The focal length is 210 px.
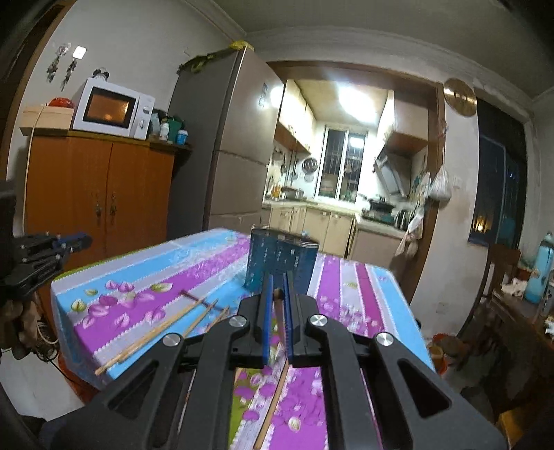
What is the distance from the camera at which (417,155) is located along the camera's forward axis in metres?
1.828

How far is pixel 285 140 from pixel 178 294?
2848mm

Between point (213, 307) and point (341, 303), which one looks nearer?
point (213, 307)

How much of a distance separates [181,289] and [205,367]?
409 mm

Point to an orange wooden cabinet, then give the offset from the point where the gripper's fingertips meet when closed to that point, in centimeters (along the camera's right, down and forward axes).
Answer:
[100, 194], offset (-77.2, -18.7, 54.7)

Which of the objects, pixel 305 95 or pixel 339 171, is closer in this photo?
pixel 305 95

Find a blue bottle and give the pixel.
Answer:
(538, 270)

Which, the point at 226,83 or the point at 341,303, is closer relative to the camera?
the point at 341,303

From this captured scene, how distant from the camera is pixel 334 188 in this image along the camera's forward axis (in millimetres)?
3721

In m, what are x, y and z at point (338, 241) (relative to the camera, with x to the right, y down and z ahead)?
(0.946, 0.196, 3.243)

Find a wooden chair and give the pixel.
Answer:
(499, 277)

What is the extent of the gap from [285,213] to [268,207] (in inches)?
17.32

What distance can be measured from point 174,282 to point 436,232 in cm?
162.0

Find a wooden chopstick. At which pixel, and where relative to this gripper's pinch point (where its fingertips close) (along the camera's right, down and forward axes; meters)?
(274, 398), offset (-0.006, 0.170, 0.069)

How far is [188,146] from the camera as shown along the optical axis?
41.77 inches

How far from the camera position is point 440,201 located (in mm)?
1209

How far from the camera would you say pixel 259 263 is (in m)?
0.448

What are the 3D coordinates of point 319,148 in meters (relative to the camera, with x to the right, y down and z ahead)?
(0.740, -1.449, 3.605)

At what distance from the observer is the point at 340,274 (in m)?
0.656

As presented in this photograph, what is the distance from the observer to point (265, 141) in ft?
4.588

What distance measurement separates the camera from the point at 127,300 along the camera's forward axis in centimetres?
31.5

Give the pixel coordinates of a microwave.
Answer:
(113, 107)

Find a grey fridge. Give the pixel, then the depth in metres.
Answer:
(225, 145), 1.053 metres
